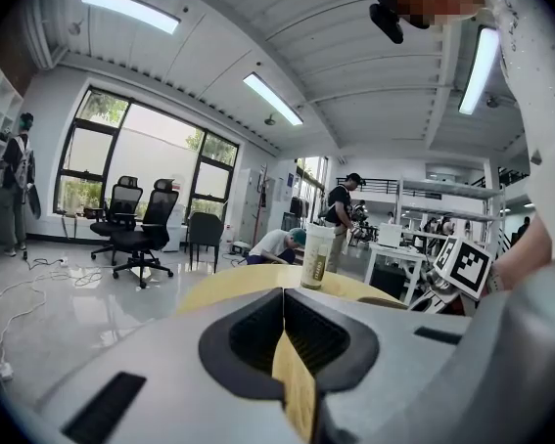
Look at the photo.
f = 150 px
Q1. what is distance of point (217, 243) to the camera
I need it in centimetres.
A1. 177.2 centimetres

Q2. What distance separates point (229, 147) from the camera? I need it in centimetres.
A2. 334.5 centimetres

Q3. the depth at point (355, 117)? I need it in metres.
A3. 2.127 metres

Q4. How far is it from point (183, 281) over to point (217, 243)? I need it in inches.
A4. 25.1 inches

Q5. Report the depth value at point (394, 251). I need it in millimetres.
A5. 1265 millimetres

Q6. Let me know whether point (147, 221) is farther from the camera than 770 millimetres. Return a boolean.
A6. True

